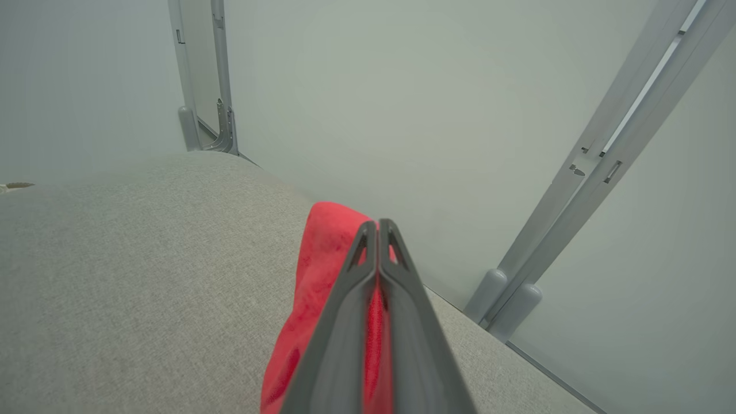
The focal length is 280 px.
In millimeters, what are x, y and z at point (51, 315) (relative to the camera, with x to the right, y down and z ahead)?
(-252, 88, 212)

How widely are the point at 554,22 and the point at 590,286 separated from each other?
15.87 inches

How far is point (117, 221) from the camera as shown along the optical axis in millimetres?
305

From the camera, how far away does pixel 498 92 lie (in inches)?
17.13

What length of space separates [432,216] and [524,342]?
0.313 metres

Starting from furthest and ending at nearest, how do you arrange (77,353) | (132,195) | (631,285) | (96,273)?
1. (631,285)
2. (132,195)
3. (96,273)
4. (77,353)

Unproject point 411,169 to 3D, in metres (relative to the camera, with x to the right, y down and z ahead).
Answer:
(0.092, -0.074, 0.583)

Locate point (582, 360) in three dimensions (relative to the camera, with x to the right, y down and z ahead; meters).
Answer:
(0.391, 0.280, 0.500)

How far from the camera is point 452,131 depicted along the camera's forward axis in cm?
50.1

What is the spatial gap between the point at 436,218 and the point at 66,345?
21.16 inches

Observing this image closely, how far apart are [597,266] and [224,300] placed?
0.527 metres

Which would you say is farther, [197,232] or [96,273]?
[197,232]

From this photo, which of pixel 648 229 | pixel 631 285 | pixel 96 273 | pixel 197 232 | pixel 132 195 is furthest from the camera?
pixel 631 285

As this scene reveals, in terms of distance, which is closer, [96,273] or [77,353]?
[77,353]

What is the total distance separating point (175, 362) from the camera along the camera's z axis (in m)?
0.206

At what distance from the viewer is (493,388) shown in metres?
0.256

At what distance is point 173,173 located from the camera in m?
0.404

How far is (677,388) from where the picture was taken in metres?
0.413

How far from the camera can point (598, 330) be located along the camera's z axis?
1.534 ft

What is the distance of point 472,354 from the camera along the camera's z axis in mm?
285

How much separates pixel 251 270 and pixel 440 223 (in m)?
0.400

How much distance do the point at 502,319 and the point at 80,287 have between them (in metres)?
0.641

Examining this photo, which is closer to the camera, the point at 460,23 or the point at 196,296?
the point at 196,296
